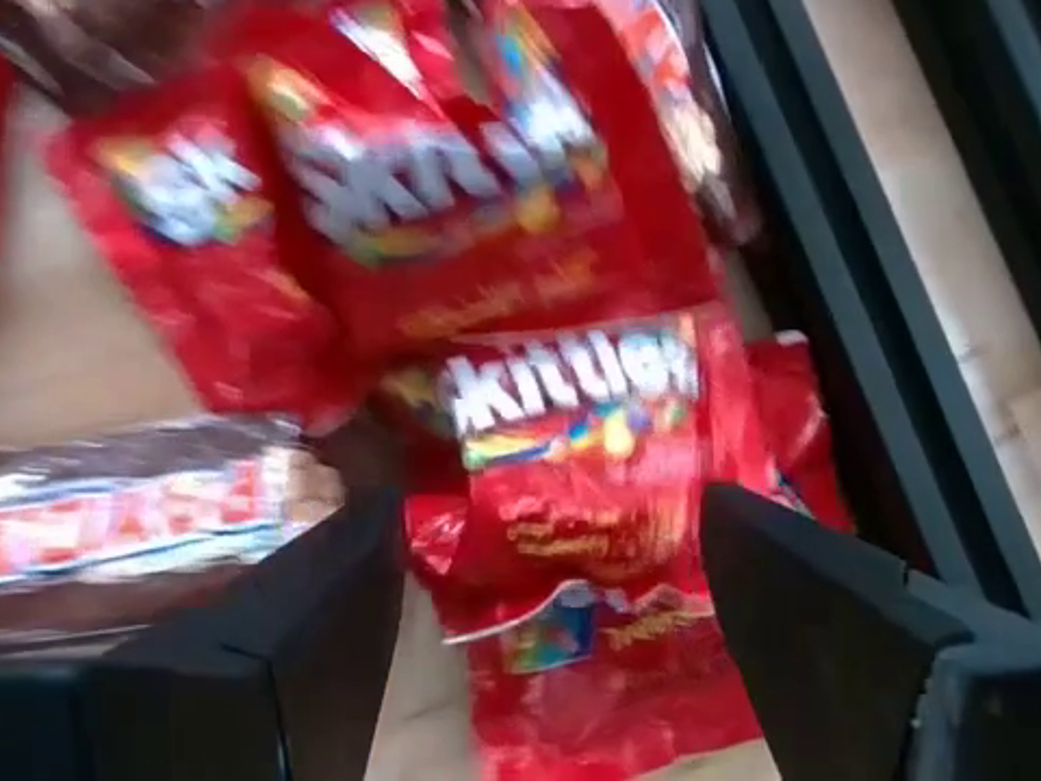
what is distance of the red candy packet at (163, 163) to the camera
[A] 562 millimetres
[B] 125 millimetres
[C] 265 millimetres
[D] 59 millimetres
B
